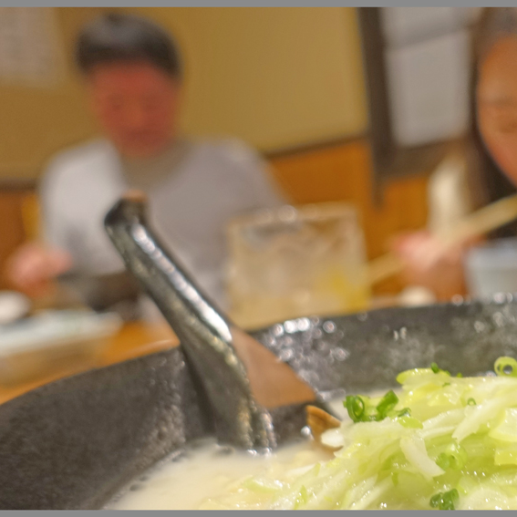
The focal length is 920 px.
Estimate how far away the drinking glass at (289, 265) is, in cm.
59.7
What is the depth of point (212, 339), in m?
0.42
